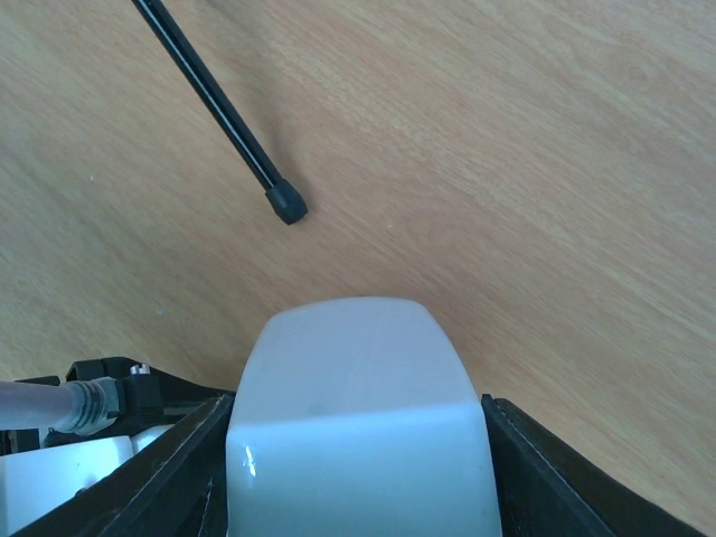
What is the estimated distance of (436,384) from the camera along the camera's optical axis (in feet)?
0.255

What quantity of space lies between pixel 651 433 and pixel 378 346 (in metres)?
0.234

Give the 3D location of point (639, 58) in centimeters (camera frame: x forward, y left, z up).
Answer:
(30.3, -19.8, 14.4)

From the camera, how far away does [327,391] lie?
0.078 m

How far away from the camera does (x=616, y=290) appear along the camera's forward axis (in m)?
0.266

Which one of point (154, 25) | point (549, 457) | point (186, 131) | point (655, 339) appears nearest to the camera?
point (549, 457)

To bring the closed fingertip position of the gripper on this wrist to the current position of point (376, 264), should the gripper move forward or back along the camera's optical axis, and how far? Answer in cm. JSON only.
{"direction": "forward", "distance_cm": 17.3}

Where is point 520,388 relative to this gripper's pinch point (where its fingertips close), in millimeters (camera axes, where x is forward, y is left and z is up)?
(158, -95, -37)

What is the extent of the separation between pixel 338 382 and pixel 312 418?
0.044 ft

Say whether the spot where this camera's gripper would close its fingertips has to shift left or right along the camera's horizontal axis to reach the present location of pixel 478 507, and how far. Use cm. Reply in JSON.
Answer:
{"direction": "right", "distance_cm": 1.8}

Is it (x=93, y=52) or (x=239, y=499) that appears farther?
(x=93, y=52)

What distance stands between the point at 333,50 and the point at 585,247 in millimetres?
211

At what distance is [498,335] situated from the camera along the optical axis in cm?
26.0

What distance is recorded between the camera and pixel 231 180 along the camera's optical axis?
27.9 centimetres

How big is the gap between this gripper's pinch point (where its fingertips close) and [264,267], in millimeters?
183

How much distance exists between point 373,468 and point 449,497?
0.041 feet

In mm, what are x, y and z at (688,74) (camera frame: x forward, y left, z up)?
(301, -231, 132)

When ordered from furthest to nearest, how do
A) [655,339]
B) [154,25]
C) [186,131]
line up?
[186,131], [655,339], [154,25]

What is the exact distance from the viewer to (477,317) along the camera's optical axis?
262 millimetres

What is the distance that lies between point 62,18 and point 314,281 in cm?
25.9

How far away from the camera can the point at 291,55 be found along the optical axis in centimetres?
30.0

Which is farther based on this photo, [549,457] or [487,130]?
[487,130]

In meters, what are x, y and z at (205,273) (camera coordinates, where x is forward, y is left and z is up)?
(0.266, 0.090, -0.005)

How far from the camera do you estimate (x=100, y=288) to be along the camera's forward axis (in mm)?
263

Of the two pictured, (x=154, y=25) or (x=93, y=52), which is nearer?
(x=154, y=25)

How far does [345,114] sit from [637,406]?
251mm

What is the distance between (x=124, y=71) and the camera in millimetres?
296
